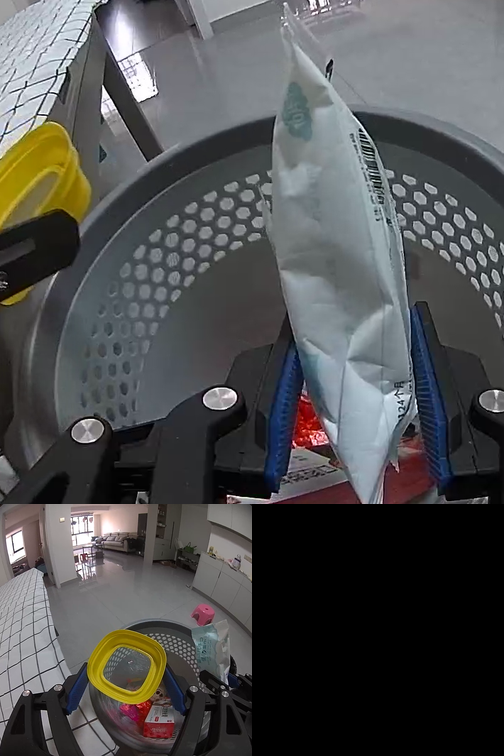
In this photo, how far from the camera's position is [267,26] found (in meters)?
2.035

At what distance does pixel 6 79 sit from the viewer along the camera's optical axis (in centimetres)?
44.1

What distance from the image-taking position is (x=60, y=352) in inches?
8.35

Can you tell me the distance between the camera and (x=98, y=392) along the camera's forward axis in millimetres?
231

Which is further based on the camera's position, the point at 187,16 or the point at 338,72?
the point at 187,16

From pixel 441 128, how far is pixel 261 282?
182mm

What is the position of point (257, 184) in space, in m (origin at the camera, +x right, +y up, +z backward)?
(0.003, 0.043, -0.278)

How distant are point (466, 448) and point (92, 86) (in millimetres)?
810

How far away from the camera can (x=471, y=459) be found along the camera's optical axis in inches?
2.40

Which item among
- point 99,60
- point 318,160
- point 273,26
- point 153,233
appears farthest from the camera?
point 273,26

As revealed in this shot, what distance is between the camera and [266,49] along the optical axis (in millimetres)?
1871

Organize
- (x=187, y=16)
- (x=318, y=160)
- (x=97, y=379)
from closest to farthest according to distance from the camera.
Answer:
(x=318, y=160)
(x=97, y=379)
(x=187, y=16)

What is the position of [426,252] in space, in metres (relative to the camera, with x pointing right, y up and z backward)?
(0.110, -0.001, -0.261)

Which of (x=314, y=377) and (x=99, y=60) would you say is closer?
(x=314, y=377)

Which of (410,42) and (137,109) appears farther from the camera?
(410,42)

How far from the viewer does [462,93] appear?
1.275 metres

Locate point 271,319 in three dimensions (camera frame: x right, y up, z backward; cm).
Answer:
(1.4, -5.5, -35.6)

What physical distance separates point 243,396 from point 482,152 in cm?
16.1

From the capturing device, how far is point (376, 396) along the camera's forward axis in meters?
0.083

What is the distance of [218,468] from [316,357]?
0.033 metres

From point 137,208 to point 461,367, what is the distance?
0.700 feet

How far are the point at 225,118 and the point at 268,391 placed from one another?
5.243 ft

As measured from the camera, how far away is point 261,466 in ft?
0.223
